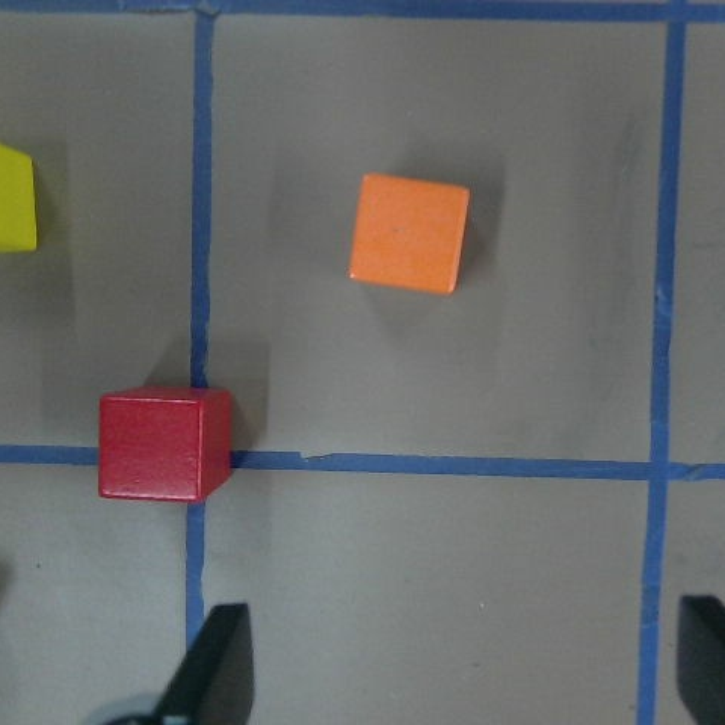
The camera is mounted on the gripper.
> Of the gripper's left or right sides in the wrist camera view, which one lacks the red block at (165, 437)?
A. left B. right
B. right
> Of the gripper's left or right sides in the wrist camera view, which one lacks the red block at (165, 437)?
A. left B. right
B. right
